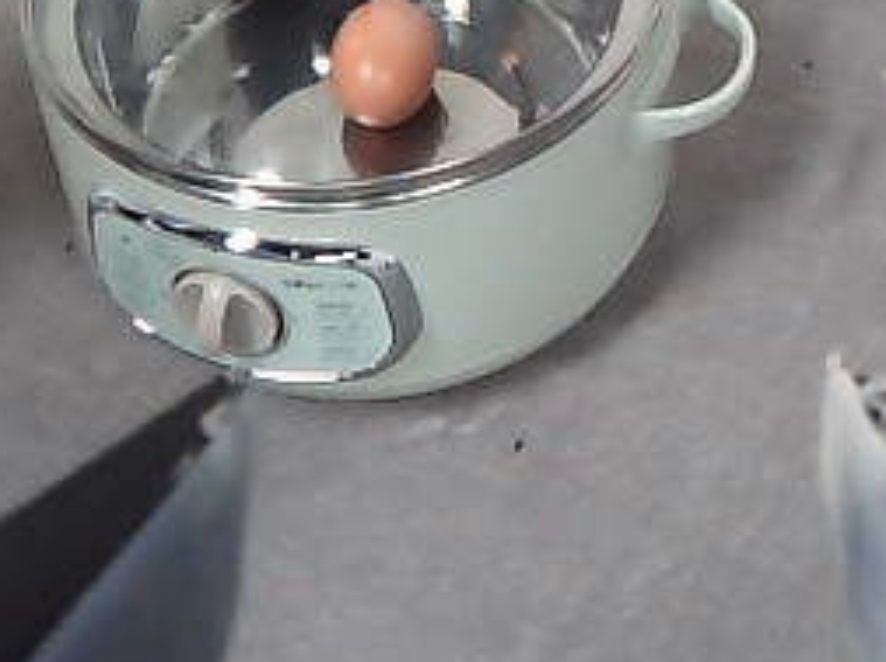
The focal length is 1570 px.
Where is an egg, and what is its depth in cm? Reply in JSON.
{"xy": [390, 54], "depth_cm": 62.1}
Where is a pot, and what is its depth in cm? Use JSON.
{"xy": [467, 274], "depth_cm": 54.1}
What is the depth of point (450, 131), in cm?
65.9
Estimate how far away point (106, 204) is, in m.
0.54
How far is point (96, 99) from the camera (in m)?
0.55
